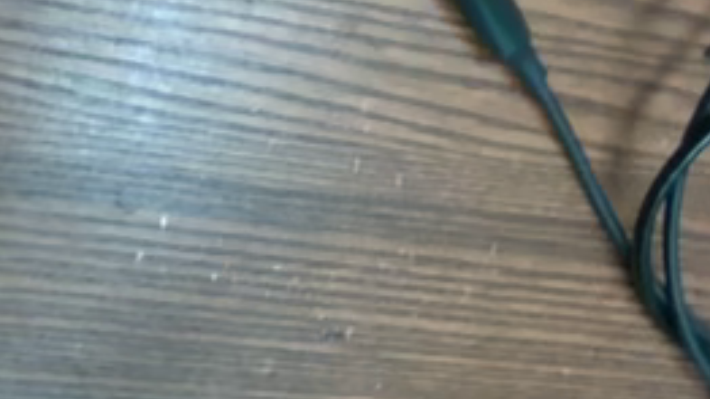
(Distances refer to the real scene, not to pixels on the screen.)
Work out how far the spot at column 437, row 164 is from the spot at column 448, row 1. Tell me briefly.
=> Approximately 0.043 m.
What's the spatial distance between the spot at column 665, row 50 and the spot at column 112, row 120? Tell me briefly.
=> Around 0.160 m.
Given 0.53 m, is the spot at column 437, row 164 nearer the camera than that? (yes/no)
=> yes
